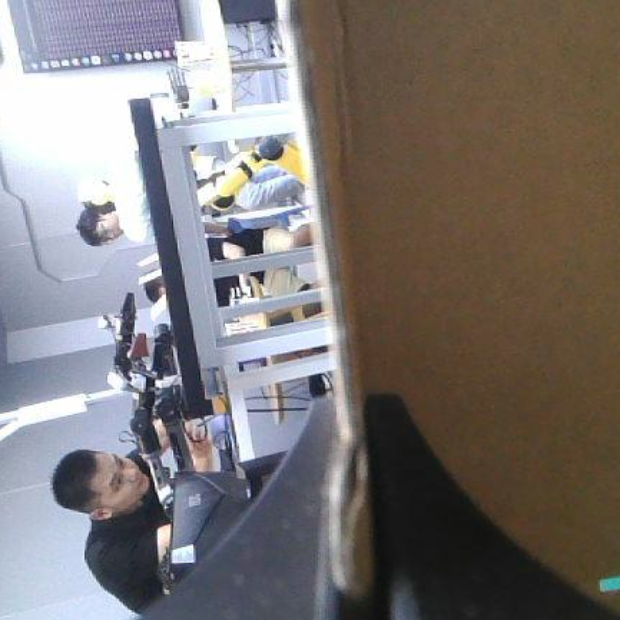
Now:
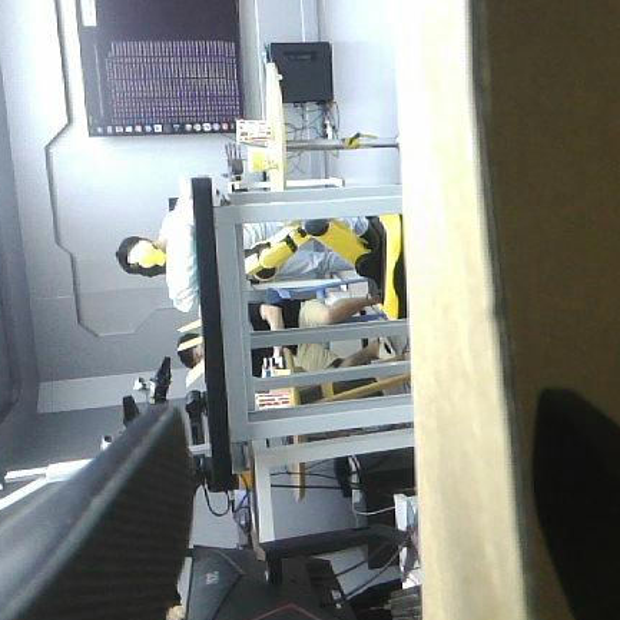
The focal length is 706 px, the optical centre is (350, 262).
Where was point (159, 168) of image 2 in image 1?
[102, 102]
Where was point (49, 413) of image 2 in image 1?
[21, 361]
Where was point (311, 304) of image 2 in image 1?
[274, 231]
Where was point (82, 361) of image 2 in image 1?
[47, 307]
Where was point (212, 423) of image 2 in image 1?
[180, 351]
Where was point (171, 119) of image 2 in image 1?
[108, 49]
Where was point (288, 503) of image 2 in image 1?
[268, 426]
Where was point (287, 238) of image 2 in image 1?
[241, 164]
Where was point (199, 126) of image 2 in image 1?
[139, 55]
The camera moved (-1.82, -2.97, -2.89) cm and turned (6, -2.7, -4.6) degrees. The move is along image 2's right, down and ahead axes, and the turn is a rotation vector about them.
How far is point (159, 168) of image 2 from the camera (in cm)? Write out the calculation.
Same point in image 1: (102, 102)
Lens distortion: small
Without the rotation = (102, 102) rotated by (-6, 2.7, 4.6) degrees = (153, 163)
Disparity in x = 153 - 159 = -6 px, too small to triangulate
Estimated depth ≈ 488.3 cm
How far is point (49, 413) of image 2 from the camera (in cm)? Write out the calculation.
Same point in image 1: (21, 361)
Lens distortion: small
Without the rotation = (21, 361) rotated by (-6, 2.7, 4.6) degrees = (45, 409)
Disparity in x = 45 - 49 = -4 px, too small to triangulate
Estimated depth ≈ 522.3 cm
